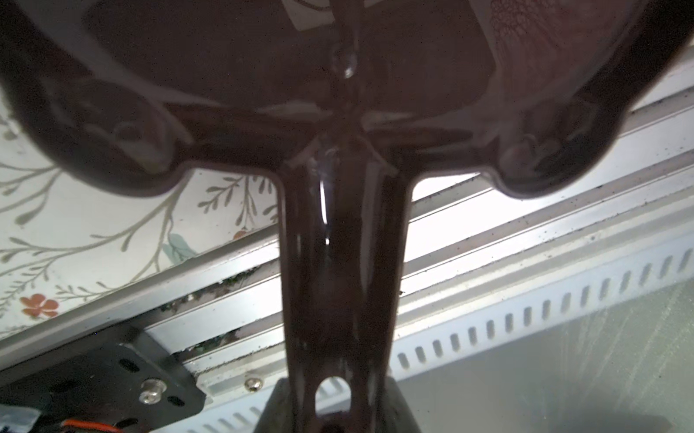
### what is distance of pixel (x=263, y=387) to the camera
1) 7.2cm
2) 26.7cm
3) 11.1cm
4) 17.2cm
4

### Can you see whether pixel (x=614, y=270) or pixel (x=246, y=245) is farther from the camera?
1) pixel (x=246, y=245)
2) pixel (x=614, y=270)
2

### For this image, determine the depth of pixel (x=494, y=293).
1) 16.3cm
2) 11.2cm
1

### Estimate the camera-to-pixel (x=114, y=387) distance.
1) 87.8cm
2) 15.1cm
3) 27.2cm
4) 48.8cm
2

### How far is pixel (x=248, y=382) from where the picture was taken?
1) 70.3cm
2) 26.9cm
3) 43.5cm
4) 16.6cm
4

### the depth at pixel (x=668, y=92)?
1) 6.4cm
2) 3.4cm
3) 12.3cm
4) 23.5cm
3

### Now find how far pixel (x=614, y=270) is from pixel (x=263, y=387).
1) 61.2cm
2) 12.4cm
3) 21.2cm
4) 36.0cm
3

